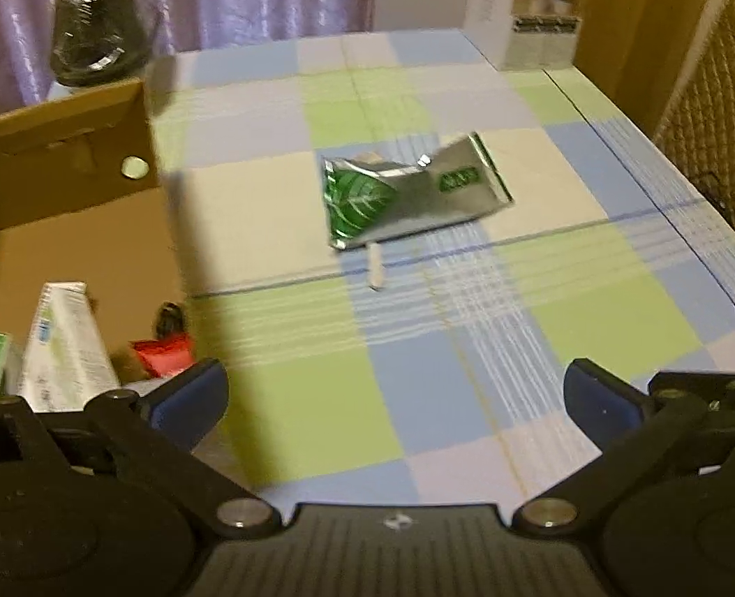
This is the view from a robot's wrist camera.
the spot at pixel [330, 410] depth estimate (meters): 0.37
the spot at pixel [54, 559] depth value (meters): 0.05
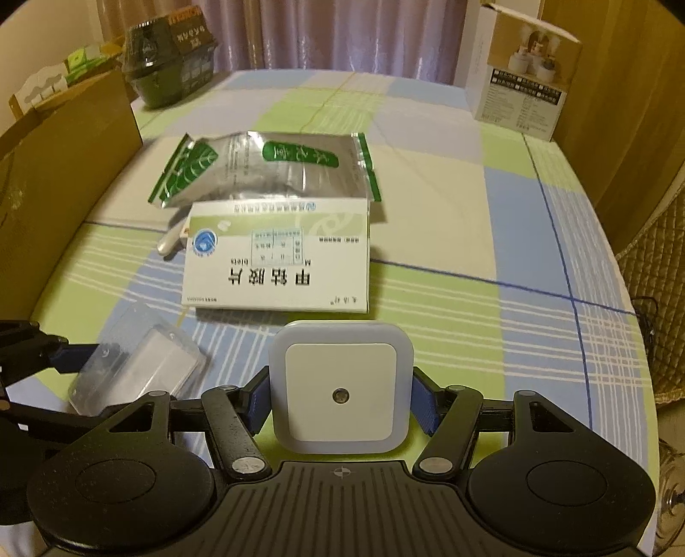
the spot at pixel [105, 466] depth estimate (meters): 0.05
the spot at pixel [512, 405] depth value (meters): 0.08
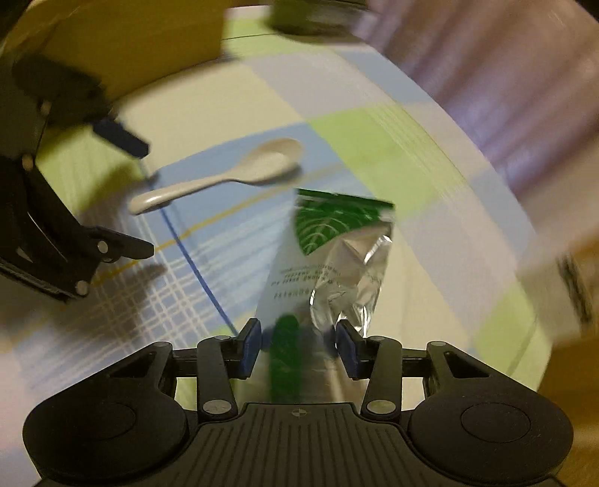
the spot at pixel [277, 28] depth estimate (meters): 0.34
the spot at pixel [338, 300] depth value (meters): 0.13
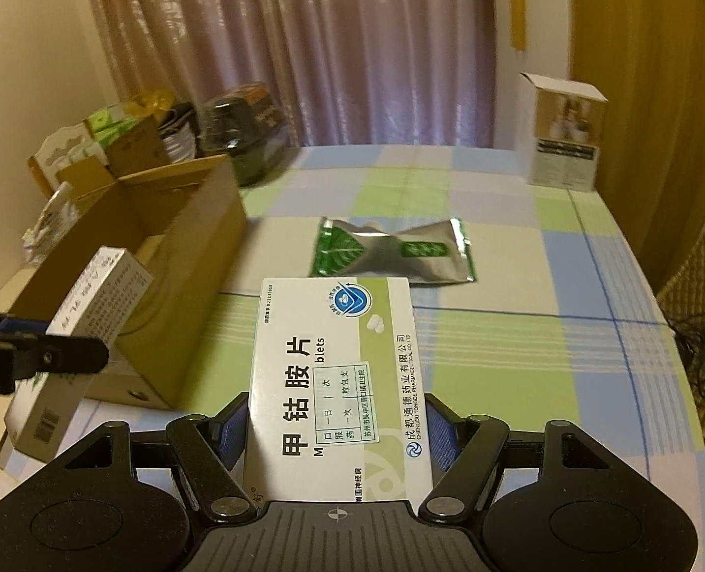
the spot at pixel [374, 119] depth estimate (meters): 1.56
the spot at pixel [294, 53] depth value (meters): 1.32
